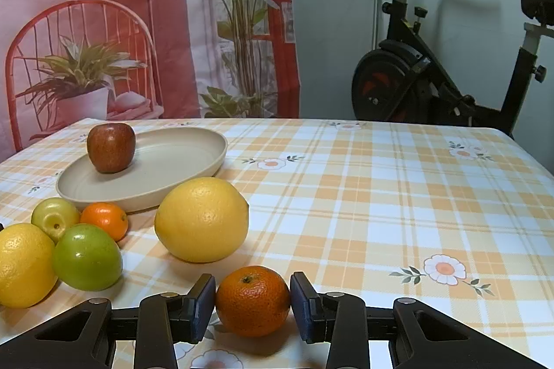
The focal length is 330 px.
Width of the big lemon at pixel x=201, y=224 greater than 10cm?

No.

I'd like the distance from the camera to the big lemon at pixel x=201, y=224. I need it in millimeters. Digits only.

193

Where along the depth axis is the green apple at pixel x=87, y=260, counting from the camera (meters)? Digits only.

0.18

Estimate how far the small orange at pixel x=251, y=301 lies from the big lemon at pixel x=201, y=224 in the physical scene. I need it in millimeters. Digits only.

72

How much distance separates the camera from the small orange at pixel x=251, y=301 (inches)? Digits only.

5

